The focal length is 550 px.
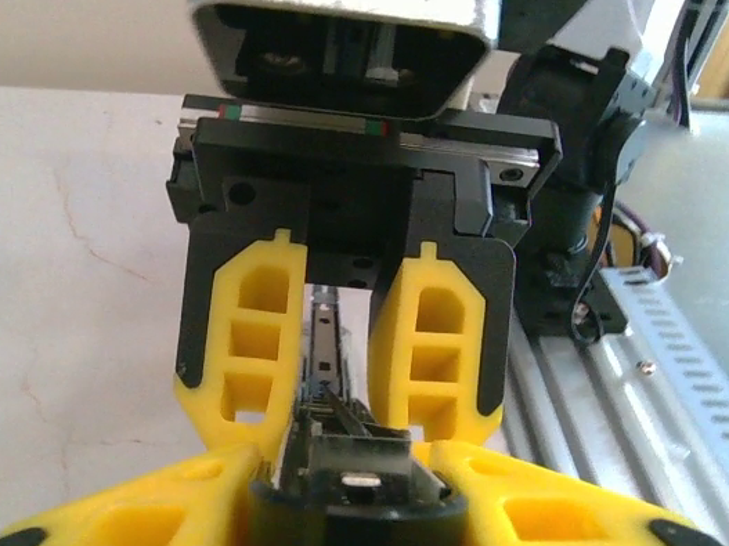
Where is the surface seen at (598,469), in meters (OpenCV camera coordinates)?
(0.122, 0.103, 0.290)

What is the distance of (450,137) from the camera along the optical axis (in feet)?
0.441

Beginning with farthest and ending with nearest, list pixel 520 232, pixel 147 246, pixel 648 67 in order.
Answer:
pixel 147 246 → pixel 648 67 → pixel 520 232

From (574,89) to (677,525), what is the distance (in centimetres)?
30.9

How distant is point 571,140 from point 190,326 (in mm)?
288

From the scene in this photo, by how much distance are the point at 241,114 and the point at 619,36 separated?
27.4 centimetres

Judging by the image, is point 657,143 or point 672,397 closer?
point 672,397

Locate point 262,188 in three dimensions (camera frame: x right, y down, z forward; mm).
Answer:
(-24, -19, 124)

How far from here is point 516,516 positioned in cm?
7.2

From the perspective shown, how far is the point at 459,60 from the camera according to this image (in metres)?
0.088

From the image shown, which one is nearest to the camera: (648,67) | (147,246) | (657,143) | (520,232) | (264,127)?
(264,127)

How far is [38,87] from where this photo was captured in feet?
2.121

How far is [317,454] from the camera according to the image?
77 millimetres

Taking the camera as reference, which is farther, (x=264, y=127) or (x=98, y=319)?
(x=98, y=319)

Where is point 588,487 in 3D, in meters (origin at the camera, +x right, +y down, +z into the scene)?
(0.030, 0.029, 0.075)

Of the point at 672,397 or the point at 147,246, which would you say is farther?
the point at 147,246

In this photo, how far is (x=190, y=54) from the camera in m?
0.632

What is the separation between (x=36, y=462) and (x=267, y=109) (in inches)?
9.10

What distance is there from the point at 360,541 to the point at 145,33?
2.236 ft

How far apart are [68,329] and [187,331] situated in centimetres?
25.6

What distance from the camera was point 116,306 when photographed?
343mm

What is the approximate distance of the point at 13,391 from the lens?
11.29 inches

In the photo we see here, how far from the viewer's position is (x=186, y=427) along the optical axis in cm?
28.2
